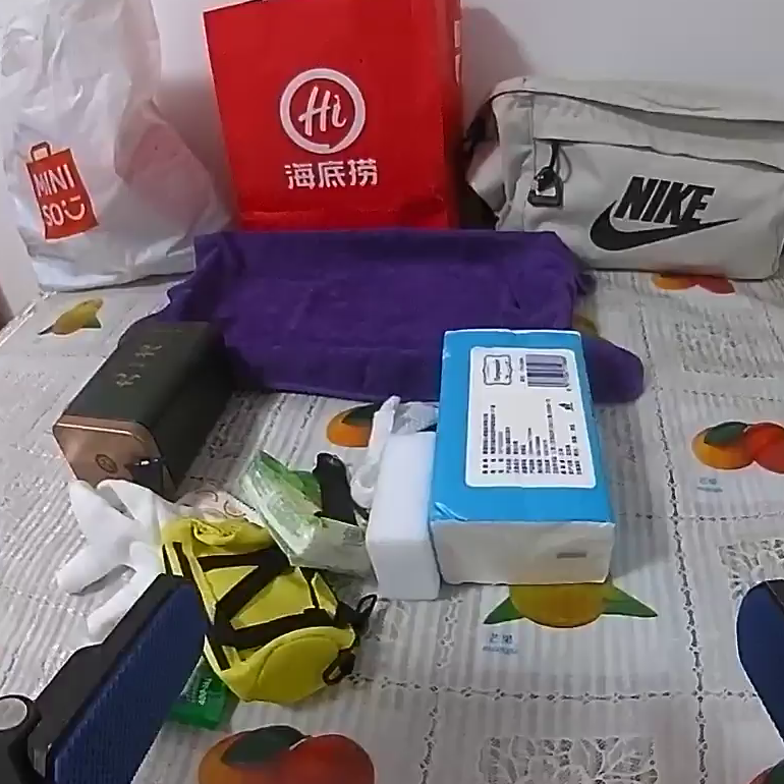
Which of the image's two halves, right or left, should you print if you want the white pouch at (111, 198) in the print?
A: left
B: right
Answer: A
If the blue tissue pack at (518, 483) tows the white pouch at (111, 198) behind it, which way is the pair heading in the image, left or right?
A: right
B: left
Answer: A
